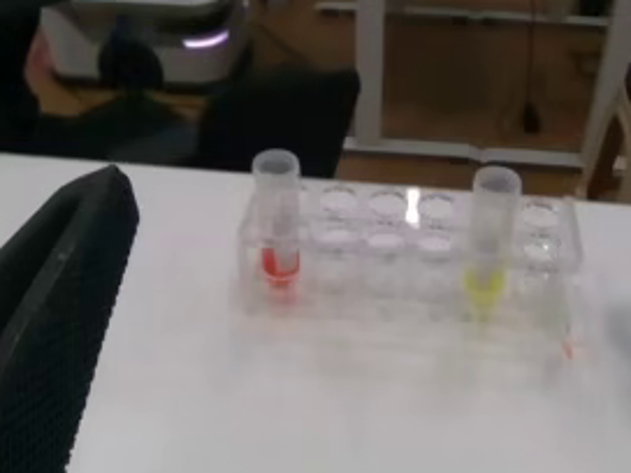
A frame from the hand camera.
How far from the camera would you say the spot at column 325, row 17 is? Approximately 109.0 in.
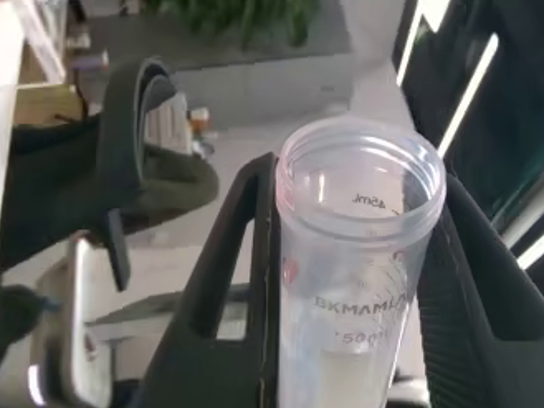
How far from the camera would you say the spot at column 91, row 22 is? Approximately 132.6 in.
